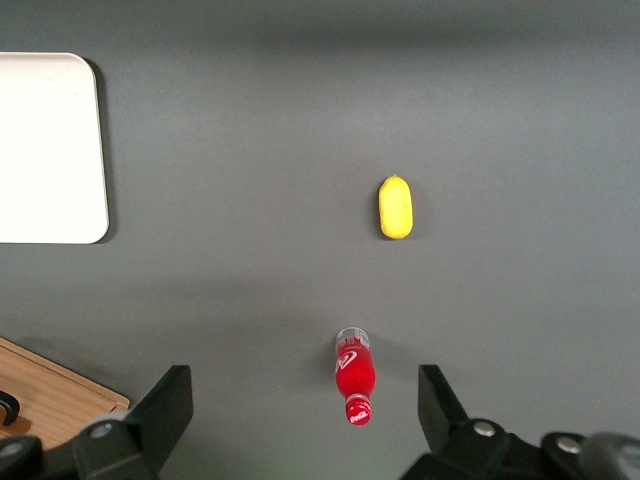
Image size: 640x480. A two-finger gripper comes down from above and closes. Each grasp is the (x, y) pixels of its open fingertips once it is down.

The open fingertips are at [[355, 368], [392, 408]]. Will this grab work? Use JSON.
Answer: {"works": false, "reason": "slips"}

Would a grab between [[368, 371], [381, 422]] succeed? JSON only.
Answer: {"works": false, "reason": "slips"}

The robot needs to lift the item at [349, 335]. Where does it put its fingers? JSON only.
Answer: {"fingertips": [[333, 403], [380, 393]]}

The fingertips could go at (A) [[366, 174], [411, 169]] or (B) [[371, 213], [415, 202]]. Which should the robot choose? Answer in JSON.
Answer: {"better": "B", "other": "slips"}

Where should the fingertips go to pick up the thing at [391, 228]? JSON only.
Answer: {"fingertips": [[371, 209], [415, 204]]}

